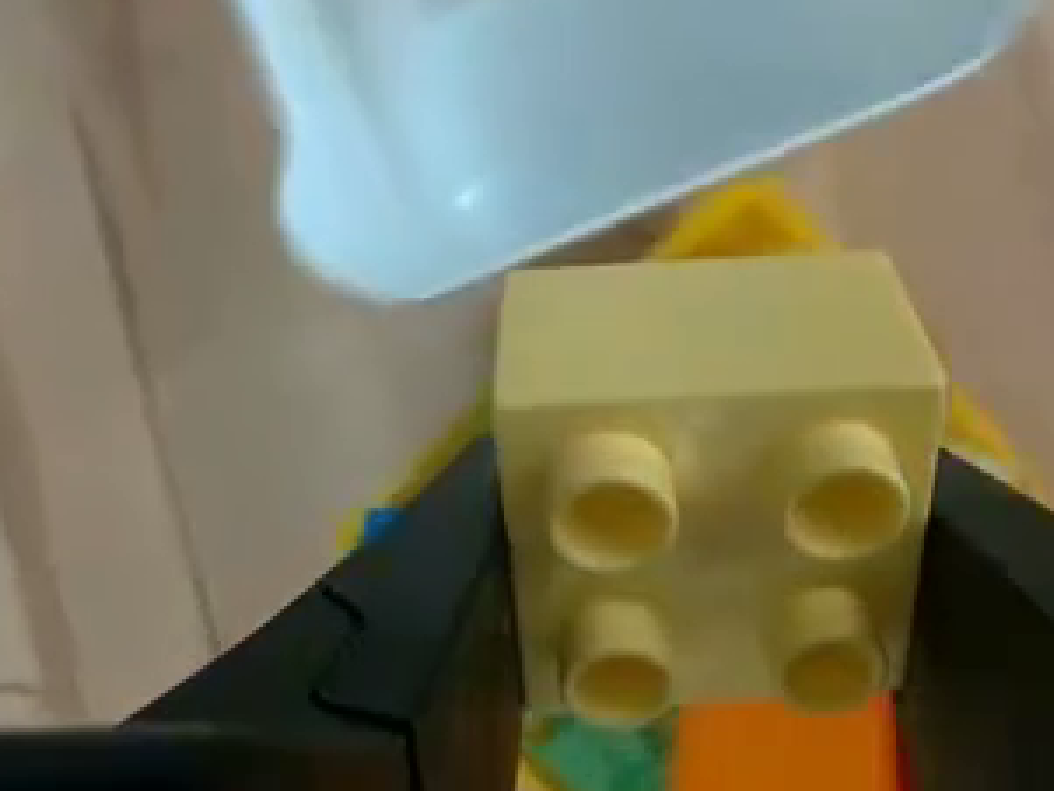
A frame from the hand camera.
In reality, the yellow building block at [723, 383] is 31 millimetres wide.
